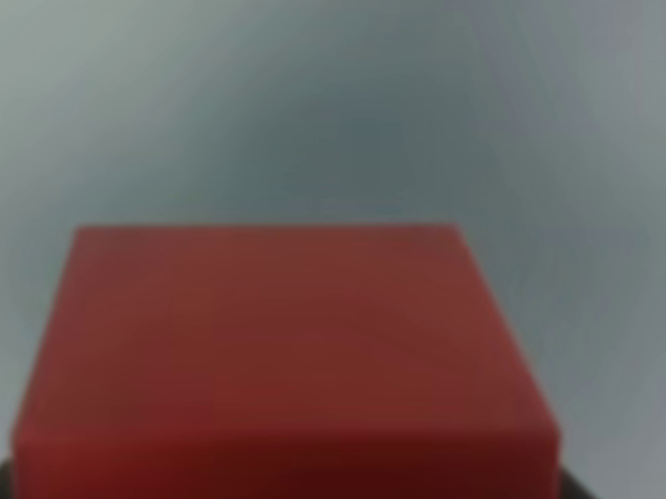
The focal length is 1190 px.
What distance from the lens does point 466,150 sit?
236 mm

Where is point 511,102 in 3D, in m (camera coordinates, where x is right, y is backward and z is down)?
(0.034, -0.234, -0.028)

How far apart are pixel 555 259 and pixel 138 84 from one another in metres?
0.093

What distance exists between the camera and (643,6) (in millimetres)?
233

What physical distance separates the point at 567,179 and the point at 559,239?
0.50 inches

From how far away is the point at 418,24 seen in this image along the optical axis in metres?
0.225

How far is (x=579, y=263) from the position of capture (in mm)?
251

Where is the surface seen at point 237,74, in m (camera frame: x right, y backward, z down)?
(-0.018, -0.220, -0.032)

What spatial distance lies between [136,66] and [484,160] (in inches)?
2.78

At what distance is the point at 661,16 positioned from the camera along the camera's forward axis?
23.5 cm

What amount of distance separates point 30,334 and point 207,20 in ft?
0.231

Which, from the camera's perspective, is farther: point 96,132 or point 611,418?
point 611,418

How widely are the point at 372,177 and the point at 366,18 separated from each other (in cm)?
3.1

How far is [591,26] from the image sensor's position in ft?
0.763

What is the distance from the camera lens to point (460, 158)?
0.776ft

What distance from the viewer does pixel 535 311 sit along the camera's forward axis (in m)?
0.253

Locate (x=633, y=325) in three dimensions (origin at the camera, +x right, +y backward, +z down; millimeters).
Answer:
(62, -259, 16)

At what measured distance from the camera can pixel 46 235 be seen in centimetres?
22.3
